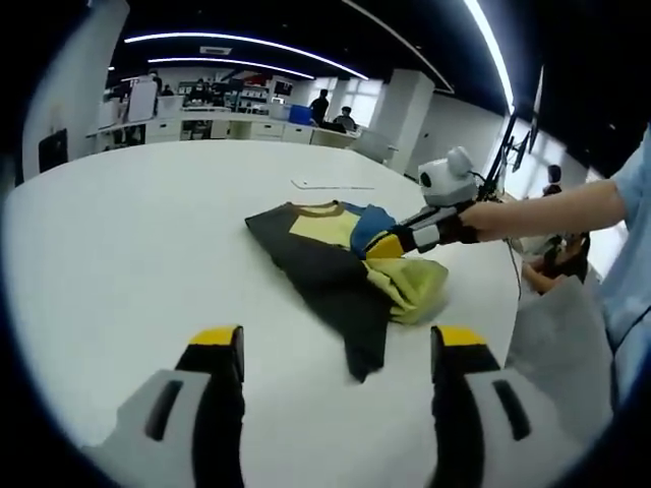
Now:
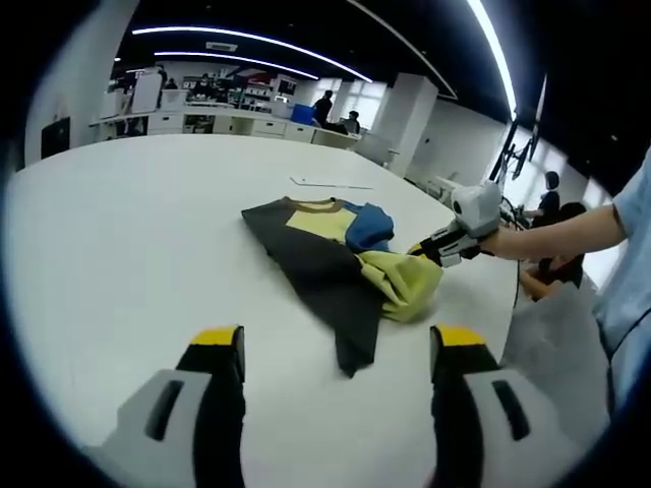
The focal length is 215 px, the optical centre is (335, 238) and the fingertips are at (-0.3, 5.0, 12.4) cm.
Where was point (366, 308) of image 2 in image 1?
[374, 313]
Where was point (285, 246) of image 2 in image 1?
[290, 254]
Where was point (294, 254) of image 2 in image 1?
[300, 262]
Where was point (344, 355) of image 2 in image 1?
[356, 361]
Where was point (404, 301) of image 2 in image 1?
[411, 304]
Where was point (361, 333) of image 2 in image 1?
[369, 338]
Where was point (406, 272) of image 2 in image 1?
[411, 276]
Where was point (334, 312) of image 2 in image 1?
[342, 318]
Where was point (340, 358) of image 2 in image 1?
[350, 364]
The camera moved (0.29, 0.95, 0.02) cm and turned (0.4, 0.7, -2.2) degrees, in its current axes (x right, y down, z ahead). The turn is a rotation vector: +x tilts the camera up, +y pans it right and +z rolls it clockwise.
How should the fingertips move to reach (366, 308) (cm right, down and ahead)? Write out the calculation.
Match in image 1: (374, 313)
Lens distortion: small
With the camera's turn undone = (374, 313) rotated by (-0.4, -0.7, 2.2) degrees = (368, 316)
Parallax in y = 316 − 308 = 8 px, too small to triangulate
Depth by eye ≈ 23.7 cm
Right of the camera ≈ 3.7 cm
Down from the camera ≈ 8.1 cm
Offset = (right, down, depth) − fingertips = (3.7, 8.1, 23.7) − (-0.3, 5.0, 12.4) = (4.0, 3.1, 11.3) cm
Would the fingertips close on that exact spot? no
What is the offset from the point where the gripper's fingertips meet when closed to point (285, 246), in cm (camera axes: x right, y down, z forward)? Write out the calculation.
Match in image 1: (290, 254)
Lens distortion: small
With the camera's turn undone = (290, 254) rotated by (-0.4, -0.7, 2.2) degrees = (287, 254)
Parallax in y = 254 − 246 = 8 px, too small to triangulate
Depth by eye ≈ 25.9 cm
Right of the camera = (x − centre x) × depth ÷ focal length = (285 − 335) × 25.9 ÷ 215 = -6.0 cm
Down from the camera = (y − centre y) × depth ÷ focal length = (246 − 238) × 25.9 ÷ 215 = 1.0 cm
Offset = (right, down, depth) − fingertips = (-6.0, 1.0, 25.9) − (-0.3, 5.0, 12.4) = (-5.7, -4.0, 13.5) cm
Would the fingertips close on that exact spot? no
